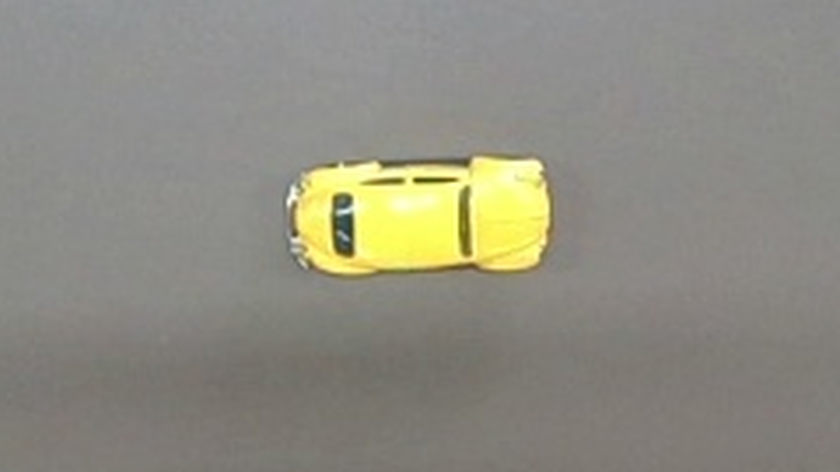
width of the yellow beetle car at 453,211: 4 cm.
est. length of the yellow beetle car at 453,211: 11 cm.
